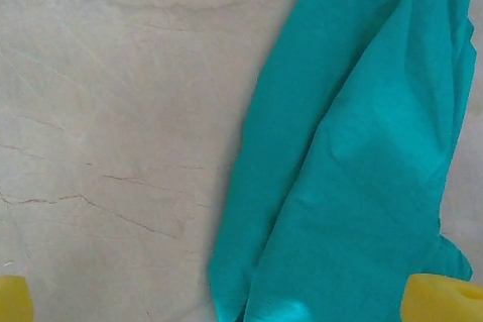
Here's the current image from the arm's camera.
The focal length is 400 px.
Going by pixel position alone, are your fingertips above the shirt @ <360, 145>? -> No.
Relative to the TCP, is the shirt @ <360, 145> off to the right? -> Yes.
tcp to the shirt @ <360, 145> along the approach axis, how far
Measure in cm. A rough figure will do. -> ~18 cm.
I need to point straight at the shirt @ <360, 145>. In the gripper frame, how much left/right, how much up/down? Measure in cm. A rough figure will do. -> Right: 10 cm, then down: 5 cm.
